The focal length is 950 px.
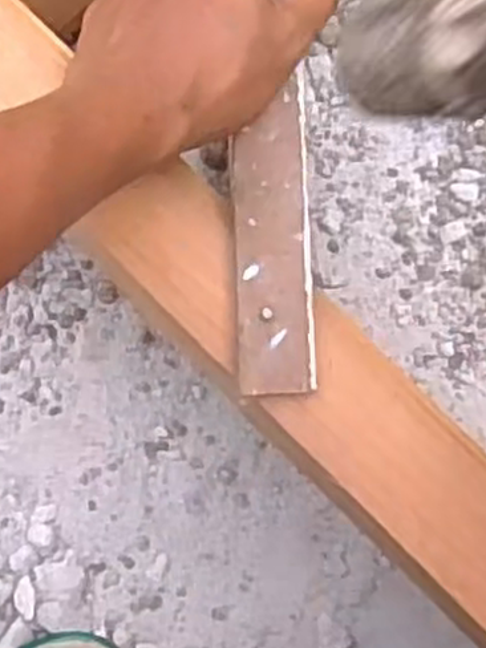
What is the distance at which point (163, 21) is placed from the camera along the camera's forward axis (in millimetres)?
367

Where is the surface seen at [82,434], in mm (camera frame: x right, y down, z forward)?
(-97, 67, 581)

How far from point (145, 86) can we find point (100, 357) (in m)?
0.258

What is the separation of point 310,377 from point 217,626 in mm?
241

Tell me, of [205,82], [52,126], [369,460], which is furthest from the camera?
[369,460]

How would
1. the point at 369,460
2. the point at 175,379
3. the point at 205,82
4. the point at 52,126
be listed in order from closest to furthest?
the point at 52,126 → the point at 205,82 → the point at 369,460 → the point at 175,379

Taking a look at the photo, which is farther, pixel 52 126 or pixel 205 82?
pixel 205 82

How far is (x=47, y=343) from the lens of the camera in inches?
22.82

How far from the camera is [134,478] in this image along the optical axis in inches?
22.81

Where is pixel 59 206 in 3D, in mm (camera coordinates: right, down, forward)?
(-60, -38, 306)

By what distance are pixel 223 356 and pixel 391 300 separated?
210 mm

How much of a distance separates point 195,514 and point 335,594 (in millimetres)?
94

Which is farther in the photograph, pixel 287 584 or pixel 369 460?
pixel 287 584

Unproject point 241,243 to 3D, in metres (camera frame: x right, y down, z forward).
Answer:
(-0.001, -0.034, 0.400)

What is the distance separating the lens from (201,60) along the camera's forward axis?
356mm

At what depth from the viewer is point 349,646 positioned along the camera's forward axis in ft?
1.880

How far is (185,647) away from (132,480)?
0.335 ft

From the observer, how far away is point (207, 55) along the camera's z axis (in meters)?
0.358

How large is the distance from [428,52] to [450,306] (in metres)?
0.407

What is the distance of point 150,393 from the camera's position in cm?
57.6

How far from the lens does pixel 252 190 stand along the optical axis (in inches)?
15.78

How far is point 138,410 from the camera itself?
577mm
